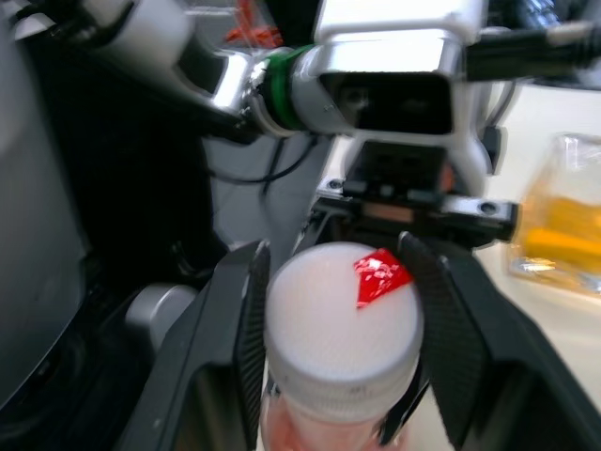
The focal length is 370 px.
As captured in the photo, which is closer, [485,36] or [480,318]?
[480,318]

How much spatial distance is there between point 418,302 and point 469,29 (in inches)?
2.62

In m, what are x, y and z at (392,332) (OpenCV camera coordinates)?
(0.020, 0.025, 0.080)

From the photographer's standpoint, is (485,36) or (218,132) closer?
(485,36)

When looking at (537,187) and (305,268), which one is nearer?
(305,268)

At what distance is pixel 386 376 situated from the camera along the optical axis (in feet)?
0.25

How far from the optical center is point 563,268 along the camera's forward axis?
0.30 m

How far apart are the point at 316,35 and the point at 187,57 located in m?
0.20

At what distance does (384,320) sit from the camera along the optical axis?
0.263 ft

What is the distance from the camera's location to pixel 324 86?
109 mm

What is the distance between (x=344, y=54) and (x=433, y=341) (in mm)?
76

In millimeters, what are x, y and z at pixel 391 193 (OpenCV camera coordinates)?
(32, -9, 130)

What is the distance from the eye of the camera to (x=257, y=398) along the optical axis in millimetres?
76

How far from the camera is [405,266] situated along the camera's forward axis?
0.10 metres

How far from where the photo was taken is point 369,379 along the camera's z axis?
0.249 ft

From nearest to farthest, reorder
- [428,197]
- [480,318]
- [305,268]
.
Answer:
1. [480,318]
2. [305,268]
3. [428,197]

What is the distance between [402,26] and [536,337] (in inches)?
3.03

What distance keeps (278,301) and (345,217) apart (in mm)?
66

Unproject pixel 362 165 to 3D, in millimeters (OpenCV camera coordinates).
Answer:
(23, -20, 138)

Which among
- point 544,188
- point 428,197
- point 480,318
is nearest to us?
point 480,318

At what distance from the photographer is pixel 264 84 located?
26.7 centimetres

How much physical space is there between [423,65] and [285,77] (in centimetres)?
18.1

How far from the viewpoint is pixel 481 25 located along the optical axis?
9.4 centimetres
